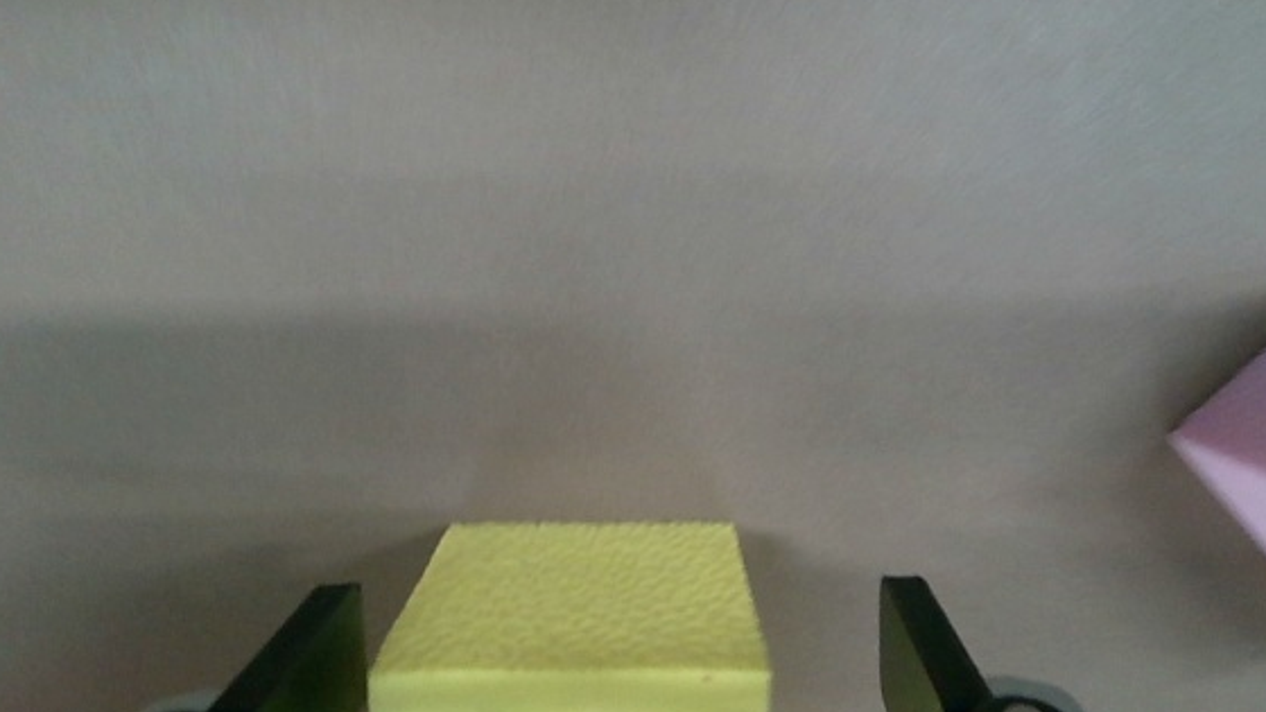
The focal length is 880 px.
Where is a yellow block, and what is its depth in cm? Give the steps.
Pixel: (573, 667)
Endpoints: (374, 669), (767, 669)
Apparent size = 767 - 374 = 393 px
True size ~ 5.6 cm
Depth = focal length * true size / apparent size = 880 * 5.6 / 393 = 12.5 cm
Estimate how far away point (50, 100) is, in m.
0.175
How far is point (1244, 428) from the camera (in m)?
0.174
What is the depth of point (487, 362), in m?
0.182
